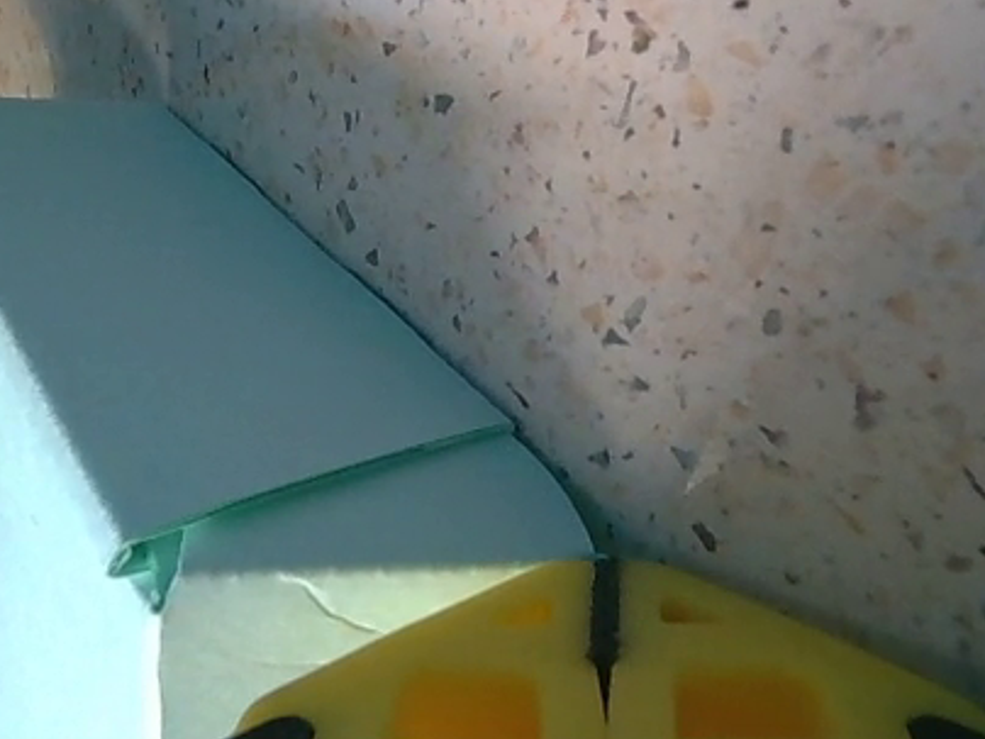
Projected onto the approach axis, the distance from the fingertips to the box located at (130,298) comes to 1.1 inches.
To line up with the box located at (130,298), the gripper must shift left.
